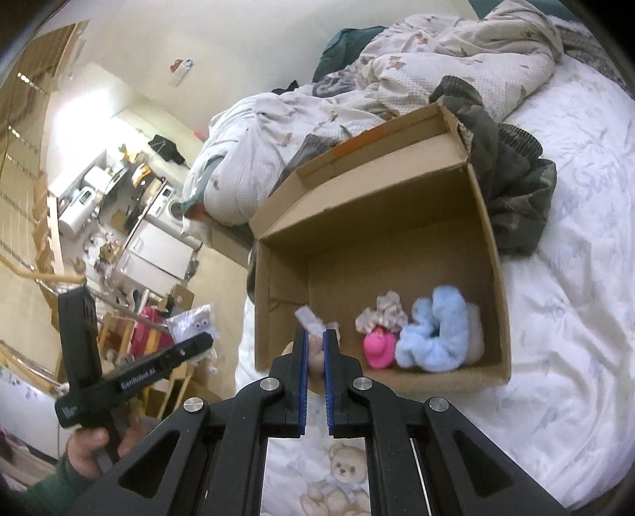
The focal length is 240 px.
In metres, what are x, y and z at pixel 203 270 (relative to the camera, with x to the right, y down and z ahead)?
(-1.159, -0.049, 2.346)

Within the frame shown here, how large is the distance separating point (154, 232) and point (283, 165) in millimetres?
2542

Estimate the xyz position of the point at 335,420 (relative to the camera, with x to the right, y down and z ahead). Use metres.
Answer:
(0.006, 0.045, 0.067)

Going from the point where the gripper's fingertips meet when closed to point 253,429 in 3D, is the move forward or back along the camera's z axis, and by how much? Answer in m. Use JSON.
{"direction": "back", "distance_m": 0.072}

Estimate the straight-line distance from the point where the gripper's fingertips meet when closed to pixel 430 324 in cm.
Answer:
15.6

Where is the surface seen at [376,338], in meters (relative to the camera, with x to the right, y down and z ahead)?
(0.069, 0.072, 0.264)

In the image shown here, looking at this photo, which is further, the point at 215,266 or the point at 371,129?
the point at 215,266

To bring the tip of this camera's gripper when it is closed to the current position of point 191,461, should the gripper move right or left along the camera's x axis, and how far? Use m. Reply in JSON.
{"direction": "left", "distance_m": 0.034}

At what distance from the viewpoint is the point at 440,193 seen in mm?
212

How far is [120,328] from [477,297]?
7.940ft

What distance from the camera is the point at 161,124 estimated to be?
8.238ft

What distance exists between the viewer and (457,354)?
7.73 inches

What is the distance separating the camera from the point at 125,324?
5.450 feet

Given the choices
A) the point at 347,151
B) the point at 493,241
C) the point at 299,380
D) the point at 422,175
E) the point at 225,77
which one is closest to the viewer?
the point at 299,380

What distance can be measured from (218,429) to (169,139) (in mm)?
3835

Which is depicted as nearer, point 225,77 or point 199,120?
point 225,77

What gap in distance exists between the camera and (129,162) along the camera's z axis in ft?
7.28

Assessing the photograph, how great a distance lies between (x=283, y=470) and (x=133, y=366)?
0.905ft

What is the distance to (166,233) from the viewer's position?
246.5 centimetres

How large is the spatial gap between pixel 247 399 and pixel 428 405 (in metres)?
0.06

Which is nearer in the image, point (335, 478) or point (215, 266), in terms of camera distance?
point (335, 478)

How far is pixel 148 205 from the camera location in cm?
234.3

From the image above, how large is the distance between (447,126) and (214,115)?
1.74 m

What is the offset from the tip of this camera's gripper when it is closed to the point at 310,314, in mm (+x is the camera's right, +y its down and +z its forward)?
(-8, 15, 189)

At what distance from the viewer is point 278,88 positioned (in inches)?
49.06

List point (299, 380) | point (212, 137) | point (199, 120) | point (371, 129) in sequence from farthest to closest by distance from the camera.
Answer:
1. point (199, 120)
2. point (212, 137)
3. point (371, 129)
4. point (299, 380)

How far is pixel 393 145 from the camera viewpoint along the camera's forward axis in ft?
1.09
